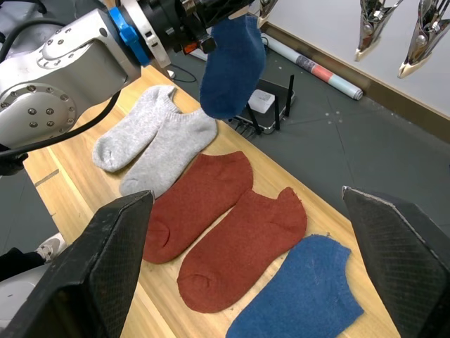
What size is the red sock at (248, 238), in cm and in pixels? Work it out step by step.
Actual size ≈ 19.1 cm
Edge pixels: (184, 301), (295, 194)
Apparent size = √((295 - 184)² + (301 - 194)²) = 154 px
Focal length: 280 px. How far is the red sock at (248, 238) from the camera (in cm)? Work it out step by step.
Distance from the camera = focal length · actual size / apparent size = 280 · 19.1 / 154 = 34.7 cm
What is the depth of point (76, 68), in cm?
21.5
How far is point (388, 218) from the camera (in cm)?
7.5
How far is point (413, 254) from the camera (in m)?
0.065
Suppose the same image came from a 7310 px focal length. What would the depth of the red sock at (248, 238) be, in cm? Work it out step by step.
Distance from the camera = focal length · actual size / apparent size = 7310 · 19.1 / 154 = 906.6 cm
